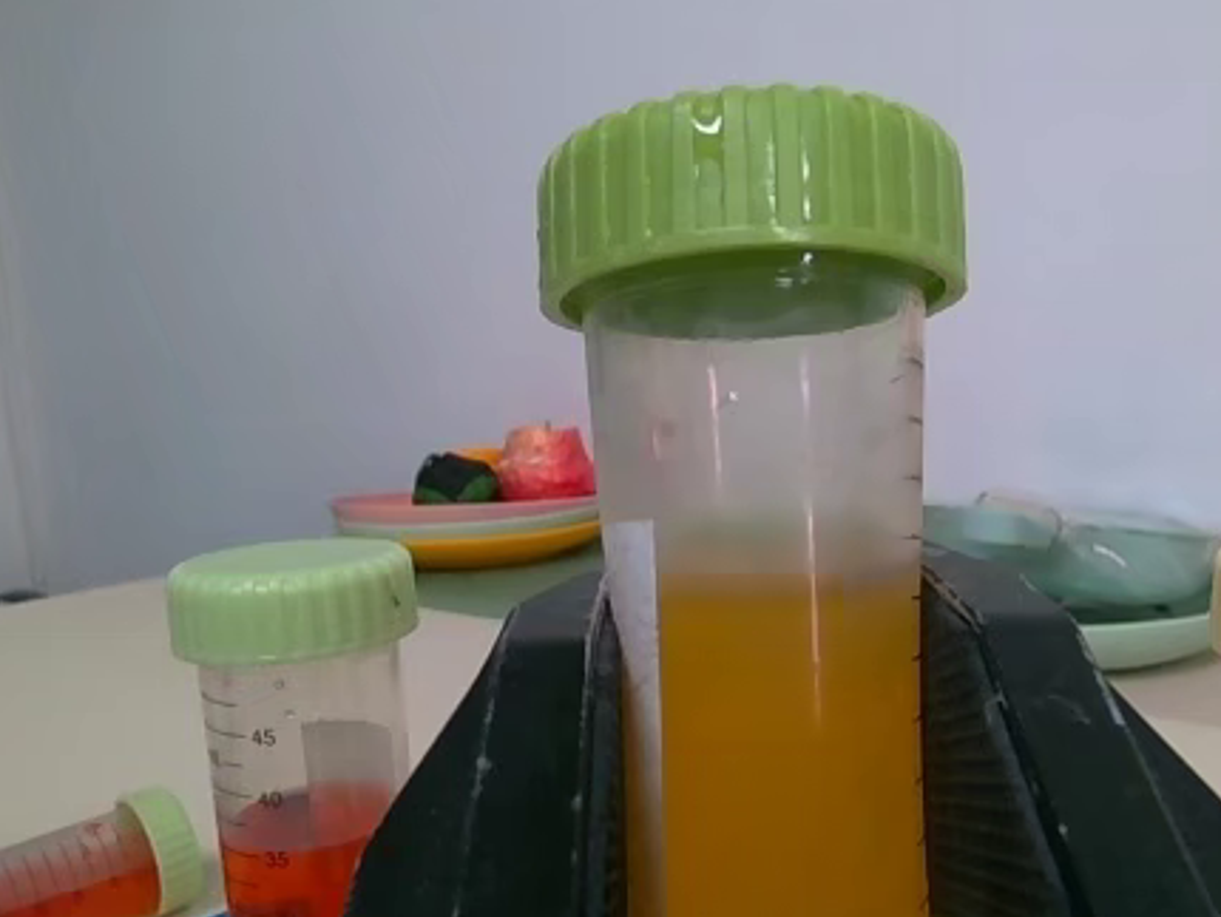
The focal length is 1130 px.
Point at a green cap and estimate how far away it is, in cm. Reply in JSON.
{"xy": [734, 171], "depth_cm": 7.2}
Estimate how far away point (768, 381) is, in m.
0.076
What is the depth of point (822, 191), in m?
0.072
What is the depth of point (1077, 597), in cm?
49.5
